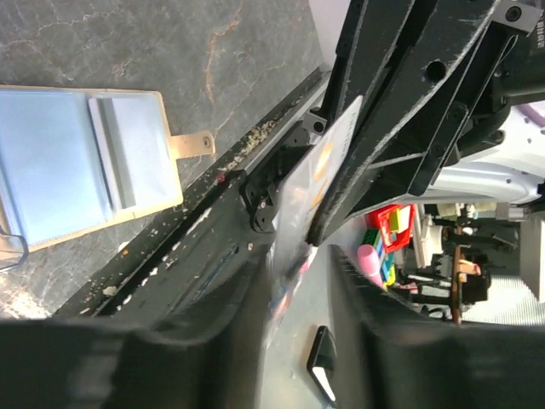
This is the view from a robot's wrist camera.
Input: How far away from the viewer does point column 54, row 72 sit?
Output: around 26.8 cm
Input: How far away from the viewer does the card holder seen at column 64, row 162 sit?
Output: around 26.7 cm
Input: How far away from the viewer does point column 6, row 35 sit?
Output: around 24.4 cm
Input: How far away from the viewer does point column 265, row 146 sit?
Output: around 49.7 cm
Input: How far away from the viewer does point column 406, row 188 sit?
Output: around 18.1 cm
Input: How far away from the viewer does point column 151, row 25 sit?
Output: around 33.9 cm
